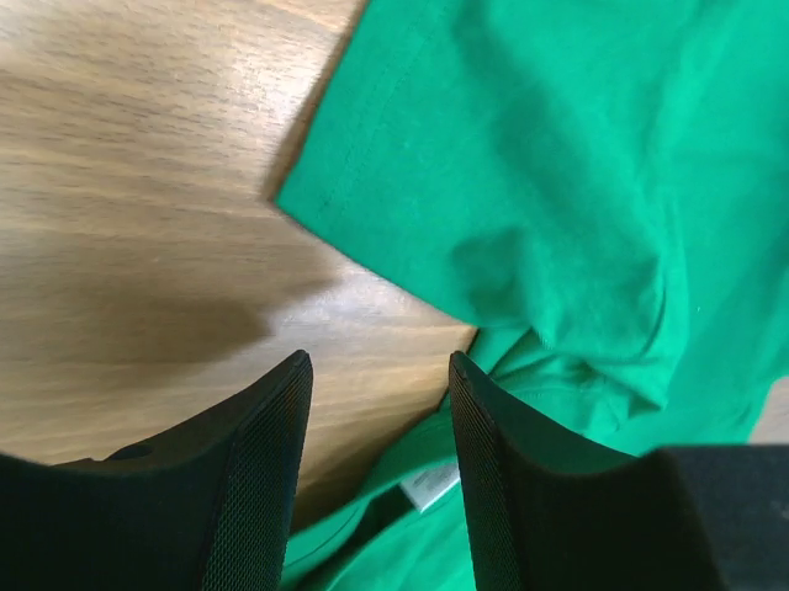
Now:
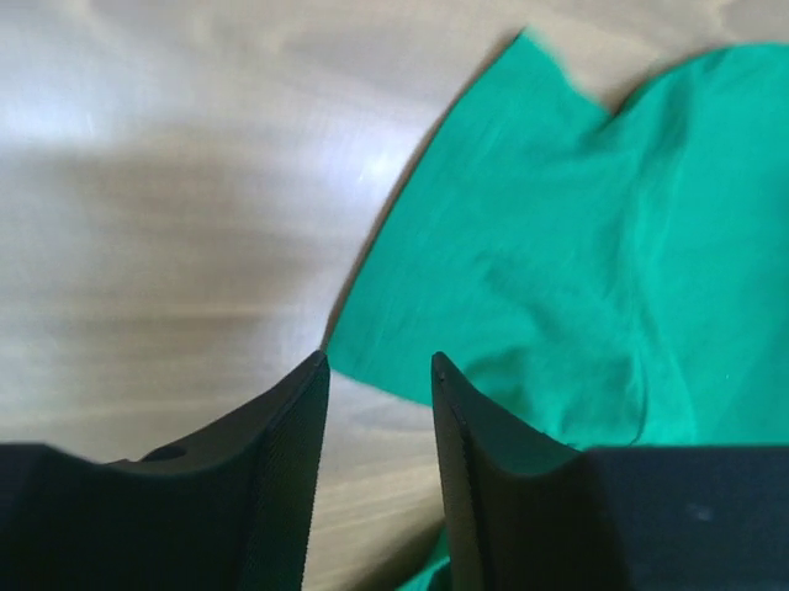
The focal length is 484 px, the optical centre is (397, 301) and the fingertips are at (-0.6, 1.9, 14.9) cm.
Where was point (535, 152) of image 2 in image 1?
out of view
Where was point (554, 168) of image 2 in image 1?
out of view
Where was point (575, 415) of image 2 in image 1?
[576, 319]
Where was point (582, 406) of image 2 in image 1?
[586, 311]
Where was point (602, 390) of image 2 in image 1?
[611, 295]
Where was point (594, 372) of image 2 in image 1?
[606, 272]
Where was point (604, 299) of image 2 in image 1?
[635, 181]
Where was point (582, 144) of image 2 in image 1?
out of view
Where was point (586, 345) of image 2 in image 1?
[602, 237]
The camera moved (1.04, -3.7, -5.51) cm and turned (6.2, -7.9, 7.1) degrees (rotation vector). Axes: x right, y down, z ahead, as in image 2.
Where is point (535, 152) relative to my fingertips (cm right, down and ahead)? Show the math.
Same point in image 1: out of view, so can't triangulate
Depth by eye ≈ 21.9 cm
Right of the camera = (x − centre x) × depth ÷ focal length = (535 − 397) × 21.9 ÷ 484 = 6.2 cm
Down from the camera = (y − centre y) × depth ÷ focal length = (152 − 301) × 21.9 ÷ 484 = -6.7 cm
Offset = (right, down, depth) − fingertips = (6.2, -6.7, 21.9) − (-0.6, 1.9, 14.9) = (6.8, -8.6, 7.0) cm
If I closed now, would that point be between the fingertips? no
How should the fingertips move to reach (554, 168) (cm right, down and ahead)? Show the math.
Same point in image 1: out of view, so can't triangulate
Depth by eye ≈ 22.5 cm
Right of the camera = (x − centre x) × depth ÷ focal length = (554 − 397) × 22.5 ÷ 484 = 7.3 cm
Down from the camera = (y − centre y) × depth ÷ focal length = (168 − 301) × 22.5 ÷ 484 = -6.2 cm
Offset = (right, down, depth) − fingertips = (7.3, -6.2, 22.5) − (-0.6, 1.9, 14.9) = (7.9, -8.1, 7.6) cm
If I closed now, would that point be between the fingertips? no
